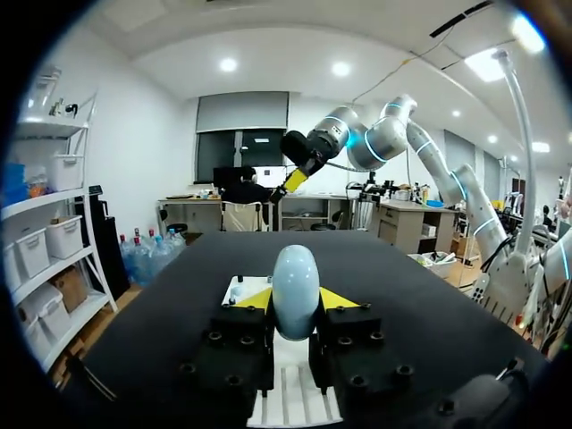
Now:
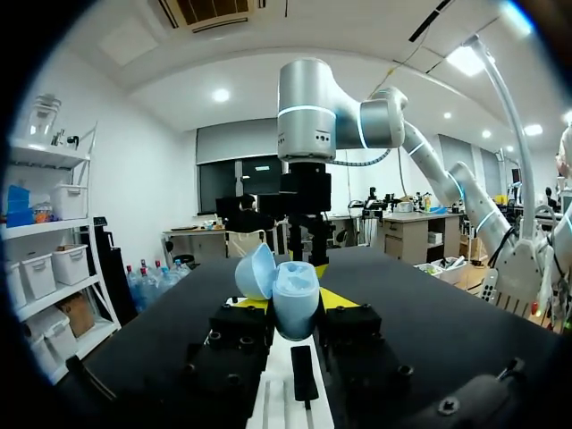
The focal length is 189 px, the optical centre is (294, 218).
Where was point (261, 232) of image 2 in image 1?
[257, 205]
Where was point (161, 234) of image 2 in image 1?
[156, 202]
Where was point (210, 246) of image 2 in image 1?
[204, 214]
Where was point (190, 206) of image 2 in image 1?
[187, 174]
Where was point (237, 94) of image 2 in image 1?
[245, 65]
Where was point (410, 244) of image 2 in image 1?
[404, 233]
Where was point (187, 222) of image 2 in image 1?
[182, 190]
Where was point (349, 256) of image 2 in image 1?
[346, 240]
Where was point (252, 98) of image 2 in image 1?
[260, 70]
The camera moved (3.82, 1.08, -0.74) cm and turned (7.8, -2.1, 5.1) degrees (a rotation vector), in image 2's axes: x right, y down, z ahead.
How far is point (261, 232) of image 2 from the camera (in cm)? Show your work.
Same point in image 1: (257, 205)
Lens distortion: small
Without the rotation = (257, 205) rotated by (-7.8, 2.1, -5.1) degrees = (264, 234)
Shift in x = 264 - 261 = 3 px, too small to triangulate
Depth ≈ 184.3 cm
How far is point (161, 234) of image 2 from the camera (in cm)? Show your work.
Same point in image 1: (156, 202)
Lens distortion: too large to triangulate
Depth ≈ 212.1 cm
